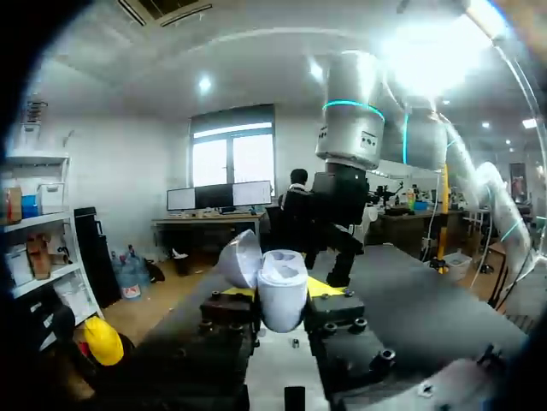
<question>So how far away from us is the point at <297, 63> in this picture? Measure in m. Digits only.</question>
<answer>1.76</answer>
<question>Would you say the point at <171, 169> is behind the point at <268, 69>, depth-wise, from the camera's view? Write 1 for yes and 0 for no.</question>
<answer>1</answer>
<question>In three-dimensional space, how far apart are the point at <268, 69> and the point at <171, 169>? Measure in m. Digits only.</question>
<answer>2.31</answer>
